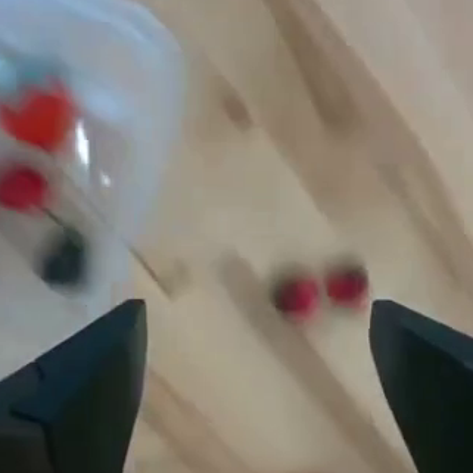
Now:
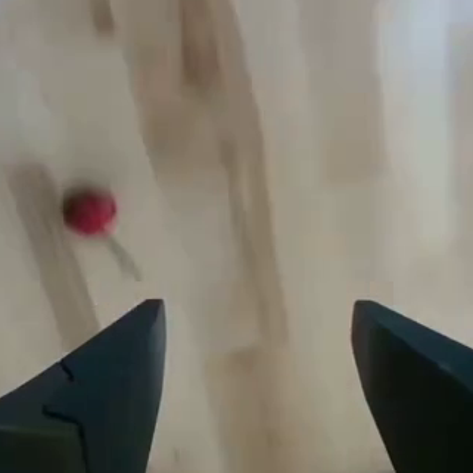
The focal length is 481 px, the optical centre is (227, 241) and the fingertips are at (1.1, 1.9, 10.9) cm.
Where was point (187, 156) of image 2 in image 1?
[354, 195]
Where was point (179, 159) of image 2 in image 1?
[347, 201]
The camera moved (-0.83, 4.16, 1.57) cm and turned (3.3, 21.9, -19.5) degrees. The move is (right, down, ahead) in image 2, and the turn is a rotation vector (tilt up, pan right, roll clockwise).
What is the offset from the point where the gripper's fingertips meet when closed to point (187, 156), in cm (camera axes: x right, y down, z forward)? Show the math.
Same point in image 1: (354, 195)
Lens distortion: small
With the camera's turn undone = (354, 195) rotated by (-3.3, -21.9, 19.5) degrees = (173, 236)
Disparity in y = 236 − 156 = 80 px
Pixels from centre = 236 − 241 = -5 px
Depth = (focal length × move down − pixels from centre × move ahead) ÷ disparity = (481 × 4.16 − (-5) × 1.57) ÷ 80 = (2000.96 − (-7.85)) ÷ 80 = 2008.81 ÷ 80 = 25.1 cm
Right of the camera = (x − centre x) × depth ÷ focal length = (187 − 227) × 25.1 ÷ 481 = -2.1 cm
Down from the camera = (y − centre y) × depth ÷ focal length = (156 − 241) × 25.1 ÷ 481 = -4.4 cm
From the fingertips = (right, down, depth) − fingertips = (-2.1, -4.4, 25.1) − (1.1, 1.9, 10.9) = (-3.2, -6.3, 14.2) cm
Between the fingers? no
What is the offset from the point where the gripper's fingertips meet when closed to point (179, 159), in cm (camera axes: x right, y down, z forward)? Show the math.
Same point in image 1: (347, 201)
Lens distortion: small
With the camera's turn undone = (347, 201) rotated by (-3.3, -21.9, 19.5) degrees = (165, 240)
Disparity in y = 240 − 159 = 81 px
Pixels from centre = 240 − 241 = -1 px
Depth = (focal length × move down − pixels from centre × move ahead) ÷ disparity = (481 × 4.16 − (-1) × 1.57) ÷ 81 = (2000.96 − (-1.57)) ÷ 81 = 2002.53 ÷ 81 = 24.7 cm
Right of the camera = (x − centre x) × depth ÷ focal length = (179 − 227) × 24.7 ÷ 481 = -2.5 cm
Down from the camera = (y − centre y) × depth ÷ focal length = (159 − 241) × 24.7 ÷ 481 = -4.2 cm
From the fingertips = (right, down, depth) − fingertips = (-2.5, -4.2, 24.7) − (1.1, 1.9, 10.9) = (-3.6, -6.1, 13.8) cm
Between the fingers? no
